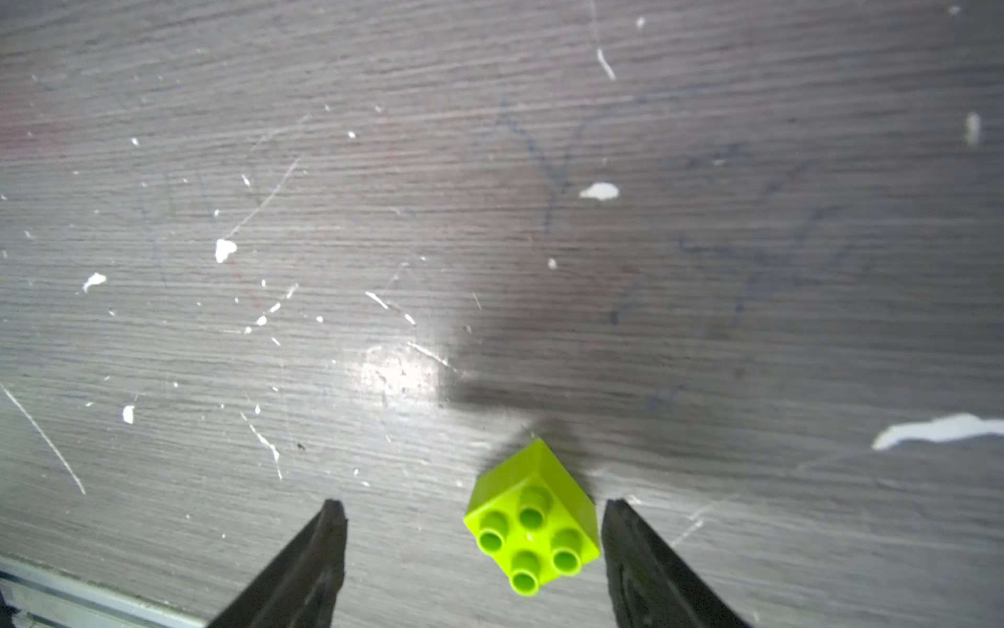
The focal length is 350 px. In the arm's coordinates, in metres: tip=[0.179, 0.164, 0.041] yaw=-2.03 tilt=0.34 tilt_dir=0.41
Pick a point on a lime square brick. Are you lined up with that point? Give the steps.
Lime square brick: pixel (532, 522)
Spot straight below the gripper: (500, 475)
Error right in the image ≈ 0.011 m
Error up in the image ≈ -0.008 m
Image right, in the arm's axes = (cos(yaw), sin(yaw)) = (cos(-2.03), sin(-2.03)) = (-0.443, -0.896)
Image up, in the arm's axes = (-sin(yaw), cos(yaw)) = (0.896, -0.443)
Move = error right × image right + error up × image up = 0.011 × (-0.443, -0.896) + (-0.008) × (0.896, -0.443) = (-0.012, -0.006) m
Goal = tip + move = (0.179, 0.164) + (-0.012, -0.006) = (0.167, 0.158) m
Length of the move = √((-0.012)² + (-0.006)²) = 0.013 m
Lined up (within 0.02 m)? 0.013 < 0.02, so yes
